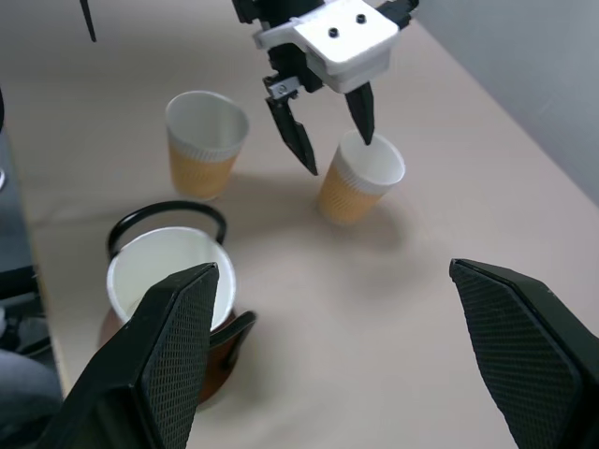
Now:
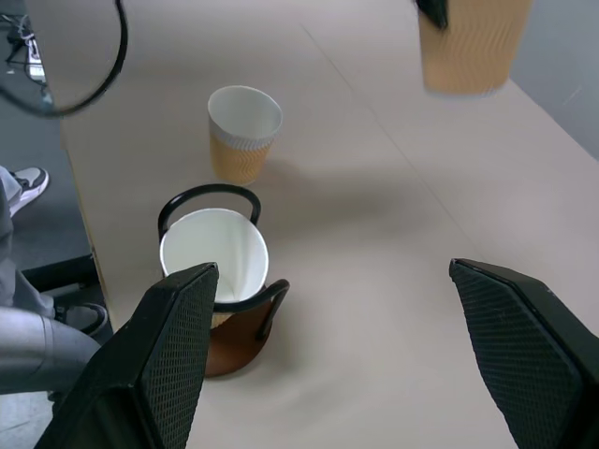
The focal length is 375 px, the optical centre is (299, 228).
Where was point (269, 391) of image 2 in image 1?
[234, 426]
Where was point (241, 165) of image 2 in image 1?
[204, 178]
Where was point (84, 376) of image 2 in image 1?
on the gripper
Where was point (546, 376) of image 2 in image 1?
on the gripper
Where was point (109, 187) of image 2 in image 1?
[56, 202]
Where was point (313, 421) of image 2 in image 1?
out of view
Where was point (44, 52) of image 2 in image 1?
out of view
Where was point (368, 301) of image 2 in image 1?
[339, 321]
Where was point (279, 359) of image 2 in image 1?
[245, 390]
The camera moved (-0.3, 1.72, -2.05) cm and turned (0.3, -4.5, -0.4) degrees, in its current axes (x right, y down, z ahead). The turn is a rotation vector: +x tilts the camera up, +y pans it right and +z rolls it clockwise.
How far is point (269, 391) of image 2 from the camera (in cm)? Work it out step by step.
Same point in image 1: (234, 426)
Lens distortion: small
Without the rotation = (234, 426) rotated by (-0.3, 4.5, 0.4) degrees = (262, 426)
Disparity in y = 426 - 391 = 35 px
Pixels from centre = 426 - 228 = 198 px
Depth = (focal length · move down - pixels from centre · move ahead) / disparity = (375 · 1.72 - 198 · (-2.05)) / 35 = (645 - (-405.9)) / 35 = 1050.9 / 35 = 30.0 cm
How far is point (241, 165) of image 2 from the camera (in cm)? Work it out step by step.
Same point in image 1: (204, 178)
Lens distortion: small
Without the rotation = (204, 178) rotated by (-0.3, 4.5, 0.4) degrees = (235, 180)
Disparity in y = 180 - 165 = 15 px
Pixels from centre = 180 - 228 = -48 px
Depth = (focal length · move down - pixels from centre · move ahead) / disparity = (375 · 1.72 - (-48) · (-2.05)) / 15 = (645 - 98.4) / 15 = 546.6 / 15 = 36.4 cm
